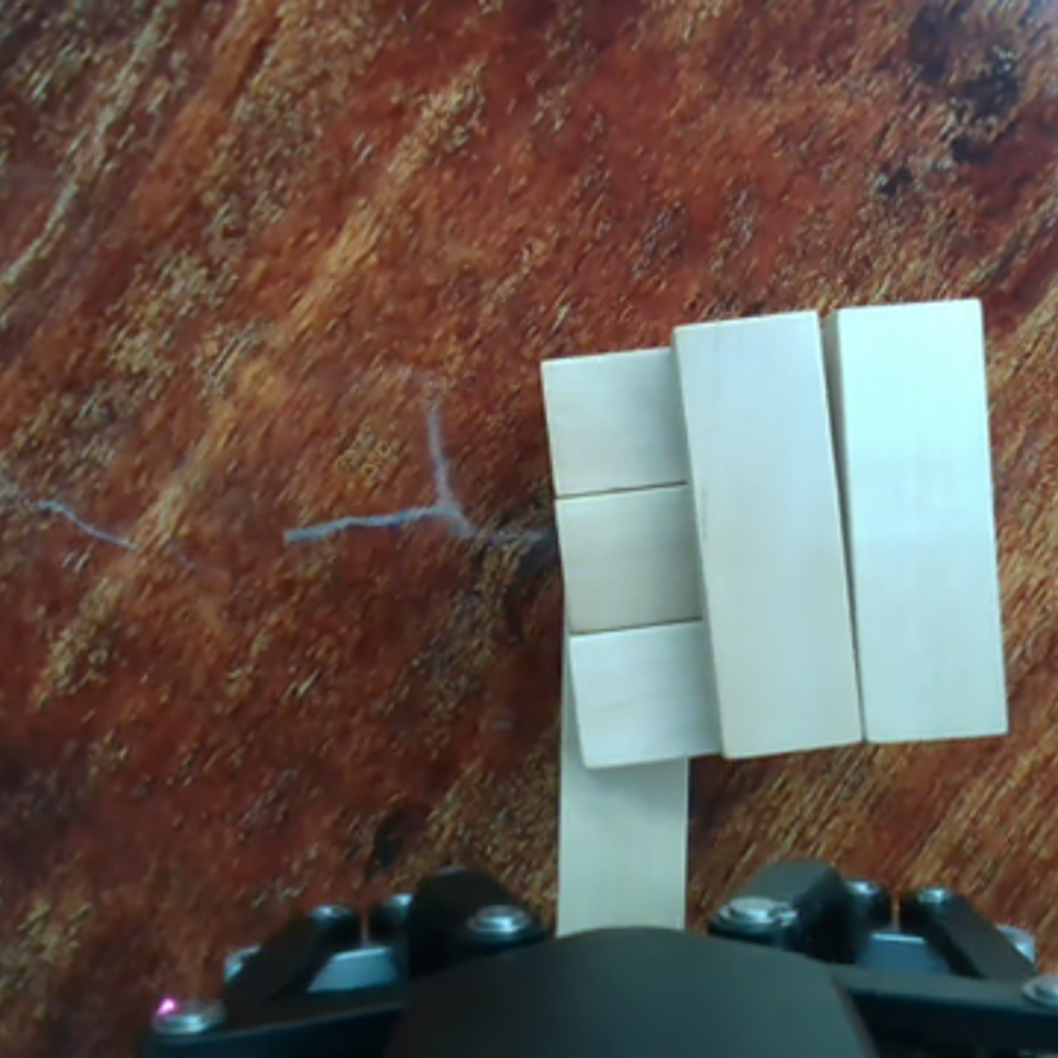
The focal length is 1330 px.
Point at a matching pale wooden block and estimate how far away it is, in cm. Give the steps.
Pixel: (624, 839)
Edges: (558, 803), (685, 805)
Size in pixels = sqrt((685 - 558)^2 + (805 - 803)^2) = 127 px
Physical size: about 2.4 cm
Distance = focal length * physical size / size in pixels = 1330 * 2.4 / 127 = 25.1 cm
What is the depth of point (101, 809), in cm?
32.7
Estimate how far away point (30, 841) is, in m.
0.326
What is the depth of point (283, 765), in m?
0.329
